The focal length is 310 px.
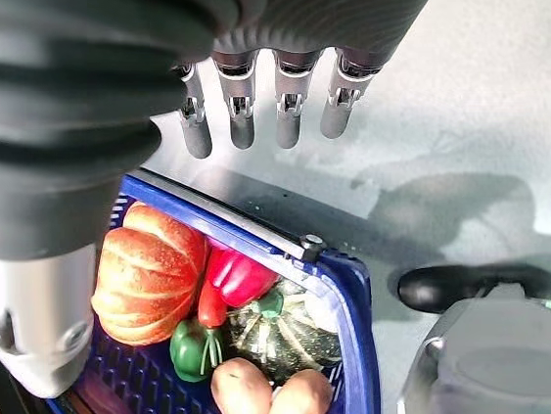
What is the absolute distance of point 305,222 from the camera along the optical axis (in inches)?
25.09

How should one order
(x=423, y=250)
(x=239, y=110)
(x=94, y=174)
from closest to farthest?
(x=94, y=174), (x=239, y=110), (x=423, y=250)

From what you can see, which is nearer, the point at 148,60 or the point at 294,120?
the point at 148,60

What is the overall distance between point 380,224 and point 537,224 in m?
0.228

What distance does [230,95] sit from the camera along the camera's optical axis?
14.9 cm

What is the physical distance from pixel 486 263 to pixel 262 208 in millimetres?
413

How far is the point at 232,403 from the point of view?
0.403m

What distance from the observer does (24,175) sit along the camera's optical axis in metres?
0.043

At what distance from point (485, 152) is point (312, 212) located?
0.305m

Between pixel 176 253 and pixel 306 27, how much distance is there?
403 millimetres

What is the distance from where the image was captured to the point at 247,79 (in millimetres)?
140

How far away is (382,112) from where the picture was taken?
0.577 meters

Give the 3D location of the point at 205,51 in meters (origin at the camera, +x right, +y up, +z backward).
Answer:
(-0.014, 0.031, -0.063)

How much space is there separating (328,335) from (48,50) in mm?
465

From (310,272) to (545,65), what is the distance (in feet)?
1.735

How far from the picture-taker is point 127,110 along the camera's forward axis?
0.051 meters

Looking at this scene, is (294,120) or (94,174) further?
(294,120)

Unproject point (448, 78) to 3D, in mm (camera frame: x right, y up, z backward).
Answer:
(290, 215, -541)

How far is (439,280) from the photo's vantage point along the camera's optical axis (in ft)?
1.639

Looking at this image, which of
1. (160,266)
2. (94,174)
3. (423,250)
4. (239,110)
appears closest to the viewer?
(94,174)

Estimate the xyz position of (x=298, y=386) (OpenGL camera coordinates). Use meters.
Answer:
(0.030, -0.241, -0.413)

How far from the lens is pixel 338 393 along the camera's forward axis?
16.80 inches
